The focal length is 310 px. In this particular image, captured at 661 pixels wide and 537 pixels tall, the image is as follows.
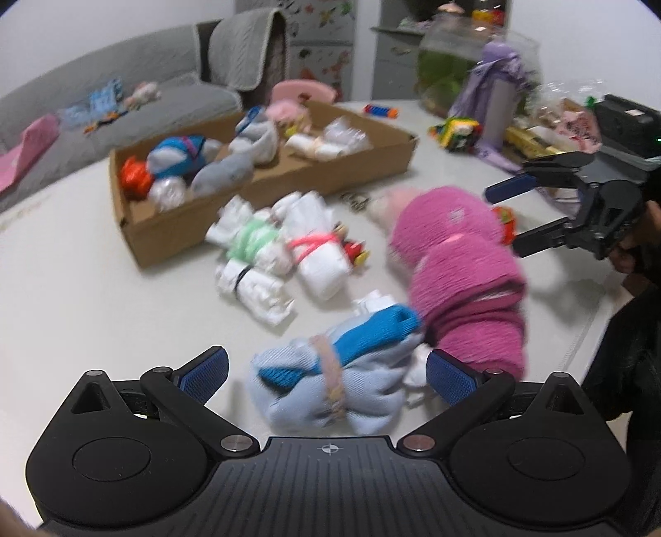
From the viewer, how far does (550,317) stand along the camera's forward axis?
204 millimetres

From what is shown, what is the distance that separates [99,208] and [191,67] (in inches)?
55.07

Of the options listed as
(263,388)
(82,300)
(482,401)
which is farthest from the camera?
(82,300)

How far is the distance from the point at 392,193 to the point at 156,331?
21.3cm

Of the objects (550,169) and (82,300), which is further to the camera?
(550,169)

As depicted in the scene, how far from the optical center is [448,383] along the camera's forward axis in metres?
0.112

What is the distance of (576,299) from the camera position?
21.9 cm

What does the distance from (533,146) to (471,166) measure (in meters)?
0.117

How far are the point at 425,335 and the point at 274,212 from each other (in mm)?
155

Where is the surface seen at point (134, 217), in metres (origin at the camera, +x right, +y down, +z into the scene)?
(-0.200, -0.065, 0.268)

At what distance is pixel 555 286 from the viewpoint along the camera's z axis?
230 mm

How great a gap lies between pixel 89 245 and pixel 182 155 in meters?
0.136

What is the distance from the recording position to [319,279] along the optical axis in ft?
0.641

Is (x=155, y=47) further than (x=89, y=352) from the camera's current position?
Yes

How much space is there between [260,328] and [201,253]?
0.308ft

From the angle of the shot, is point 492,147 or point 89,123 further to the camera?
point 89,123

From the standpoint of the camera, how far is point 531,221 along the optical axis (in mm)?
309

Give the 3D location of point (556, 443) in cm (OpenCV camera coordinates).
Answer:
(5.1, 3.7, 4.8)

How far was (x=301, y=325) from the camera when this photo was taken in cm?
19.4

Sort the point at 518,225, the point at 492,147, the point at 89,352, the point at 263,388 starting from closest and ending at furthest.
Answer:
the point at 263,388 < the point at 89,352 < the point at 518,225 < the point at 492,147

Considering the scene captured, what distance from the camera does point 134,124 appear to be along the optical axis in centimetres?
84.2

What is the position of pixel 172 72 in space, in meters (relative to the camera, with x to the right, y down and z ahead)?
(-0.782, -1.043, 1.136)

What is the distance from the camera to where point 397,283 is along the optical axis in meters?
0.224
